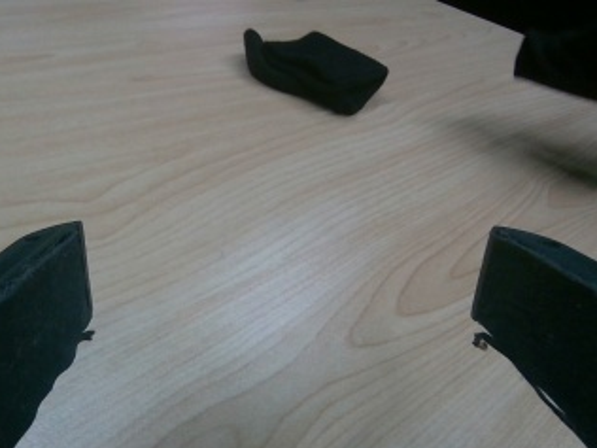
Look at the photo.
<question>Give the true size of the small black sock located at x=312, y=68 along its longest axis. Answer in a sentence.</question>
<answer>The estimated length of the small black sock located at x=312, y=68 is 10.3 centimetres.</answer>
